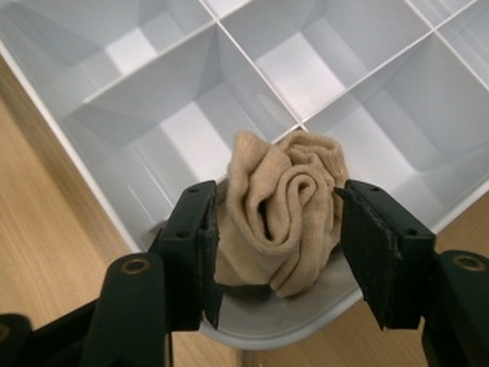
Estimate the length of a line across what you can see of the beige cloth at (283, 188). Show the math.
Physical size ≈ 6.1 cm
Edges: (270, 283), (292, 132)
Size in pixels = √((292 − 270)² + (283 − 132)²) = 153 px
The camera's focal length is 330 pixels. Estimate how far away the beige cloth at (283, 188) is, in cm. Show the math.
Depth = focal length × physical size ÷ size in pixels = 330 × 6.1 ÷ 153 = 13.2 cm
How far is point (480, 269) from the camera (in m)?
0.061
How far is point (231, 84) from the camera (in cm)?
19.0
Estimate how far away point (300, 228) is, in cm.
12.5
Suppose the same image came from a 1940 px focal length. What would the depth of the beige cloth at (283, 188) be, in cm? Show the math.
Depth = focal length × physical size ÷ size in pixels = 1940 × 6.1 ÷ 153 = 77.3 cm
